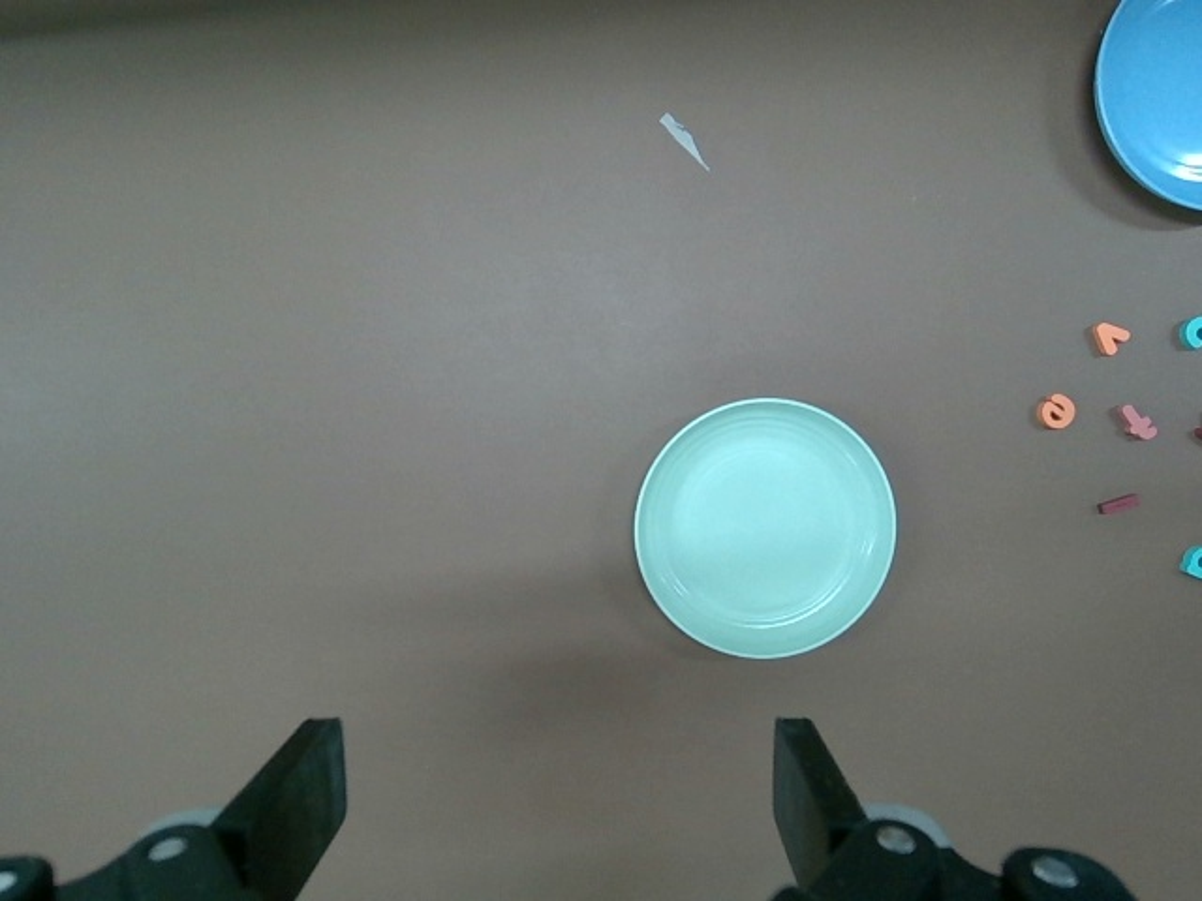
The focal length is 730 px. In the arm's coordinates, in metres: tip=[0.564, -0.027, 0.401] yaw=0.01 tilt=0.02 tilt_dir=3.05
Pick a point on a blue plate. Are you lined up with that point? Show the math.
Blue plate: pixel (765, 517)
Spot straight below the gripper: (604, 493)
Error right in the image: about 0.124 m
Error up in the image: about -0.019 m
Image right, in the arm's axes = (cos(yaw), sin(yaw)) = (cos(0.01), sin(0.01)) = (1.000, 0.010)
Image up, in the arm's axes = (-sin(yaw), cos(yaw)) = (-0.010, 1.000)
Move = error right * image right + error up * image up = 0.124 * (1.000, 0.010) + (-0.019) * (-0.010, 1.000) = (0.124, -0.018) m
Goal = tip + move = (0.564, -0.027) + (0.124, -0.018) = (0.688, -0.045) m
Length of the move = sqrt(0.124^2 + (-0.018)^2) = 0.125 m
Lined up (within 0.02 m)? 0.125 >= 0.02, so no
